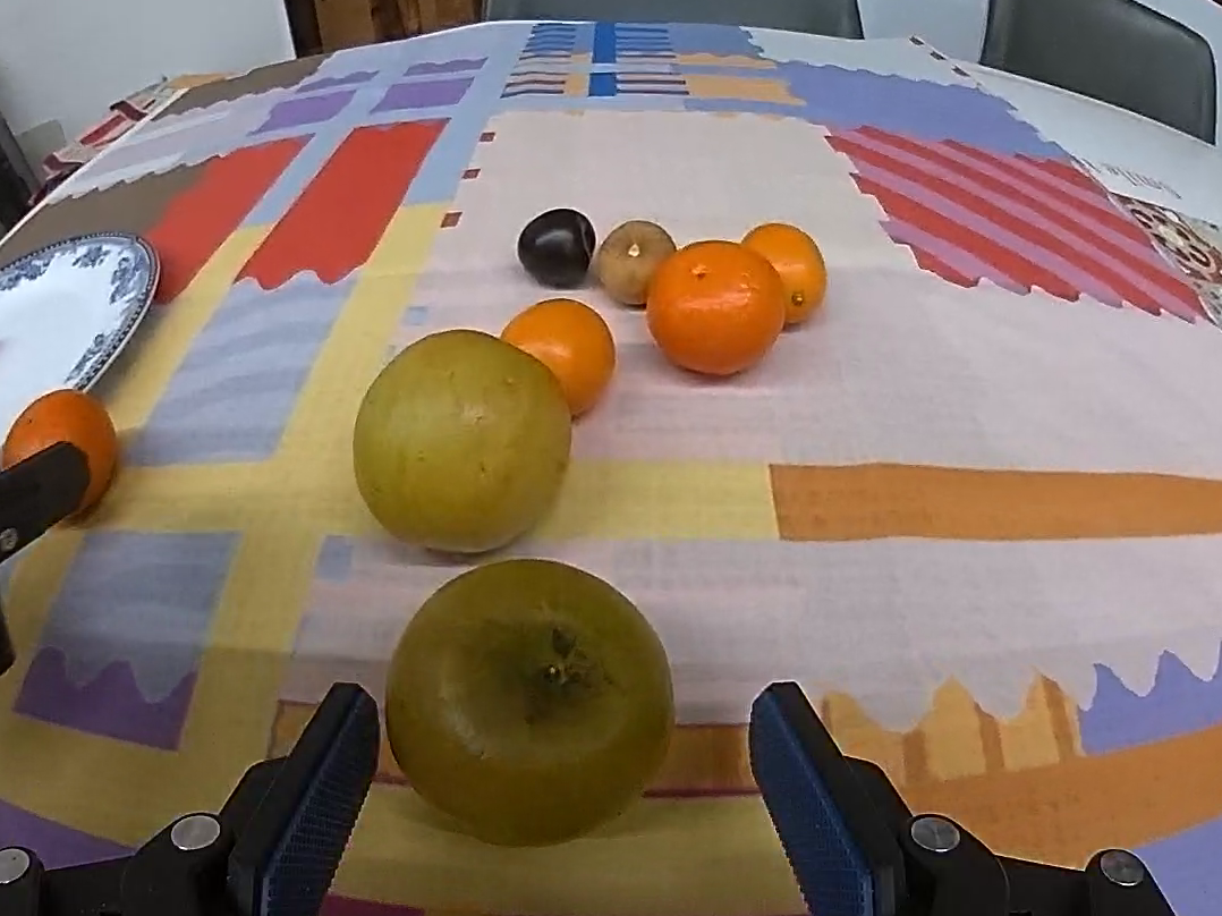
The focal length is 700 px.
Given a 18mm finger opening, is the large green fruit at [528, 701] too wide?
Yes
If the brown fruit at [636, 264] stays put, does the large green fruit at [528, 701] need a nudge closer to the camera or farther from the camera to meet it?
Farther
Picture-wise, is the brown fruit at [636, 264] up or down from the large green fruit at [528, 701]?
Up
